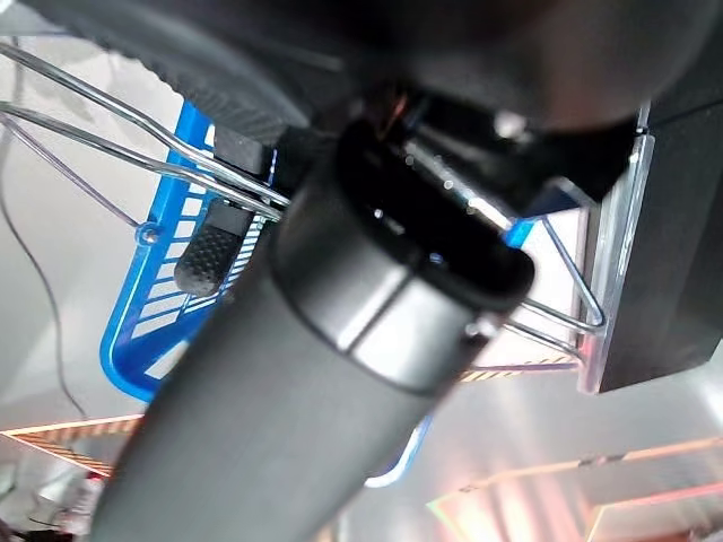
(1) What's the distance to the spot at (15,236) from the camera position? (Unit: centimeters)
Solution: It's roughly 65.6cm from the lens.
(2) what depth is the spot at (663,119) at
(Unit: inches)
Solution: Somewhere near 17.7in.
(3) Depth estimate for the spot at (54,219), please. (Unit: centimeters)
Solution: Roughly 63.7cm from the viewpoint.
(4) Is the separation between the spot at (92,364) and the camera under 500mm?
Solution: No.
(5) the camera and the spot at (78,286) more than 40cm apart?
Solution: Yes.
